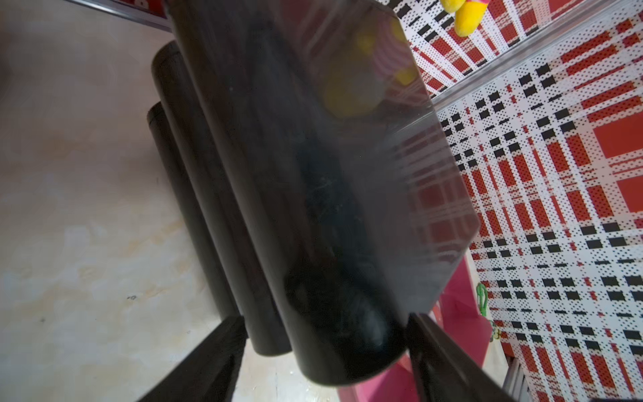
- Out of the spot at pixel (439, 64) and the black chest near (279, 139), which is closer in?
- The black chest near (279, 139).
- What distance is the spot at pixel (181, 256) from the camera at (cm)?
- 20.7 centimeters.
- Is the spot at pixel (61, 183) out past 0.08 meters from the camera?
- Yep.
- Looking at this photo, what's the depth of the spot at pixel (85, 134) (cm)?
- 18.9 centimeters.
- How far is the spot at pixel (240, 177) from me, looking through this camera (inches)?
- 4.1 inches.
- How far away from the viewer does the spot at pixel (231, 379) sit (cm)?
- 8.7 centimeters.
